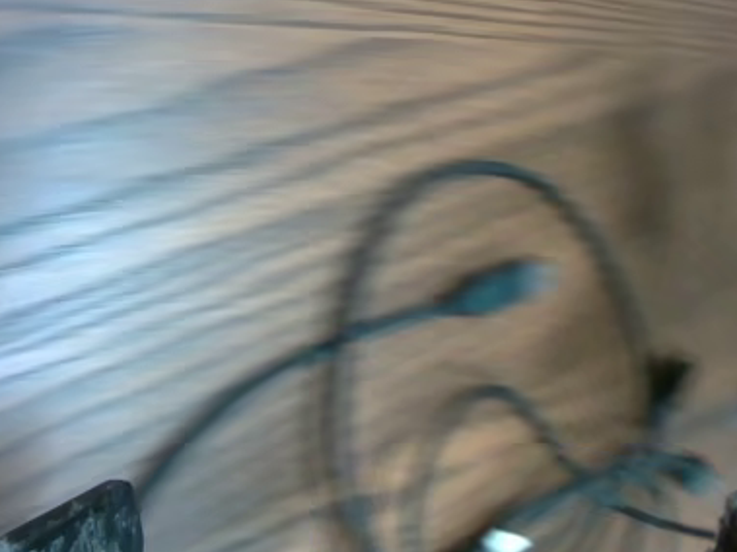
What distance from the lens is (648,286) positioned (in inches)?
10.29

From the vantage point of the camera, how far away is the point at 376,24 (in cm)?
18.6

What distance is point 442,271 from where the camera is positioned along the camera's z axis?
0.197m

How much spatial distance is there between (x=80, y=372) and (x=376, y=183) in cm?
9.0

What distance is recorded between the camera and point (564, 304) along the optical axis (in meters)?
0.230

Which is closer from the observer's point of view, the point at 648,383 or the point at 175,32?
the point at 175,32

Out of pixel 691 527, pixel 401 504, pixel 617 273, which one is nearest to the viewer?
pixel 401 504

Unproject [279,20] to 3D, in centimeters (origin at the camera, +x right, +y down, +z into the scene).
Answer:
(-2.3, -6.6, 16.9)

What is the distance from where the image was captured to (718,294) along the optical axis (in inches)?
11.65

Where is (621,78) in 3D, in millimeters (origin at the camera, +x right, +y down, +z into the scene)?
(105, -82, 254)

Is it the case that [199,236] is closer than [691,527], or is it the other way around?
[199,236]

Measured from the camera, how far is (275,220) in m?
0.167

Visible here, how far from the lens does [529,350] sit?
0.715 feet

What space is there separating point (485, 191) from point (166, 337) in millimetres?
112

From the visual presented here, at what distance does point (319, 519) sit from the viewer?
170 mm

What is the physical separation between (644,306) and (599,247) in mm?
39

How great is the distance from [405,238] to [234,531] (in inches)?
3.62

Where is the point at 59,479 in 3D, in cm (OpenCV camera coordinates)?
(-6.4, 4.3, 13.7)

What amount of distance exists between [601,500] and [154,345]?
18.3 centimetres

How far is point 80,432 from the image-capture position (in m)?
0.140

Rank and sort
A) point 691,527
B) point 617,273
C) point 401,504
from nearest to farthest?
point 401,504 → point 617,273 → point 691,527

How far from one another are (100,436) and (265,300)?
0.158 feet

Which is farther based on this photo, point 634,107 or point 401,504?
point 634,107
